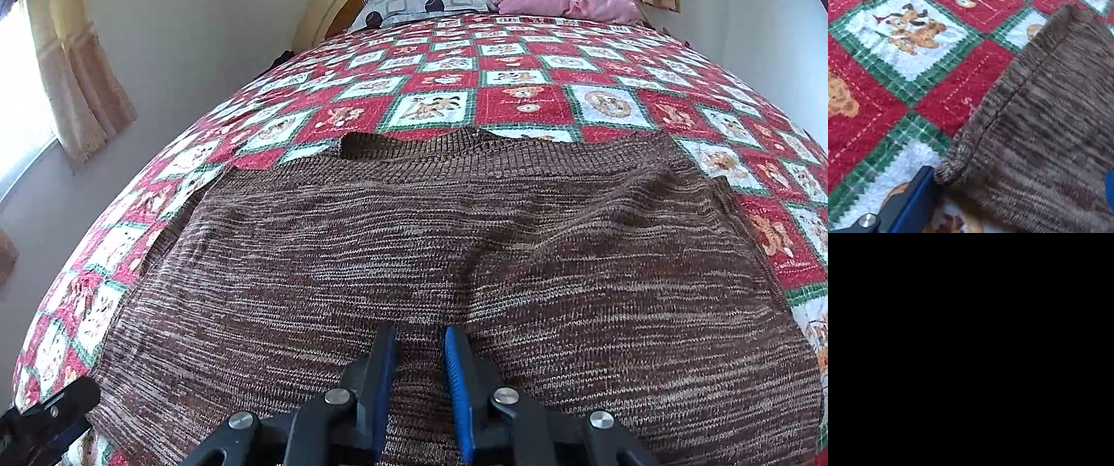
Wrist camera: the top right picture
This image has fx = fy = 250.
Depth of the brown knit garment at (x=1069, y=119) from the viewer? Tell me briefly.
5.9 in from the camera.
What's the range from the camera to the point at (x=960, y=230)? Answer in a sentence.
The camera is 4.3 in from the point at (x=960, y=230).
Please compute the straight-line distance between the point at (x=1019, y=232) and the brown knit garment at (x=1069, y=119). Answer in a sentence.
They're about 3.1 in apart.
Now determine: the point at (x=914, y=193) or the point at (x=929, y=15), which is farther from the camera? Answer in a sentence.
That's the point at (x=929, y=15).
